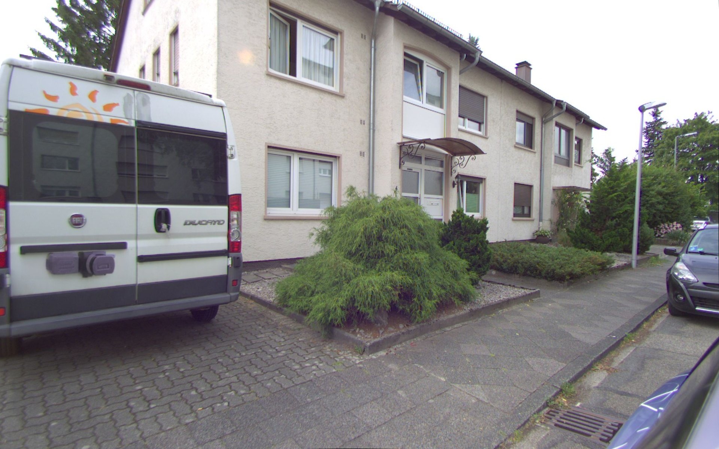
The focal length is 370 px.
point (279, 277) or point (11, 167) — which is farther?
point (279, 277)

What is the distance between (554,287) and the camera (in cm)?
728

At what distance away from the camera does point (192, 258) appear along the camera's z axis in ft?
12.1

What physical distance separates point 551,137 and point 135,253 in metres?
16.7

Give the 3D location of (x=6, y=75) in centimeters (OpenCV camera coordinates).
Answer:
(-264, -105, 281)

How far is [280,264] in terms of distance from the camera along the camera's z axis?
762 cm

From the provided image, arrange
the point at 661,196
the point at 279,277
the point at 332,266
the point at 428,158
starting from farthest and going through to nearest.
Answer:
the point at 661,196 → the point at 428,158 → the point at 279,277 → the point at 332,266

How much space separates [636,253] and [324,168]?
30.7ft

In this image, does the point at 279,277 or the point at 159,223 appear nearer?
the point at 159,223

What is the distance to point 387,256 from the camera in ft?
14.6

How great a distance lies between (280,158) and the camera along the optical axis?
25.6 ft

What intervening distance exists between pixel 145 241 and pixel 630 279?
32.2 feet

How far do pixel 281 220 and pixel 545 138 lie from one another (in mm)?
13308

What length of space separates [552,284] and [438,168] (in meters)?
4.06

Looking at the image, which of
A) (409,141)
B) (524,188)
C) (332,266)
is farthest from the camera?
(524,188)

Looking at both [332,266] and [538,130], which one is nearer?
[332,266]

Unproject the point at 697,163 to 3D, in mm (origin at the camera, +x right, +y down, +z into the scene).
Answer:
(32109, -5126, 34798)

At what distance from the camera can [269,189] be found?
763 cm

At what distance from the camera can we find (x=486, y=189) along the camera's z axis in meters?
13.1

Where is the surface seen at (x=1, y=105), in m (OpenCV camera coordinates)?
(-2.64, -0.82, 2.78)

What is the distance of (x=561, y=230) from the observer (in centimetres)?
1567

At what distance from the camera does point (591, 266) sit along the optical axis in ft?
25.5

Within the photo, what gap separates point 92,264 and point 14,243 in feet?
1.71
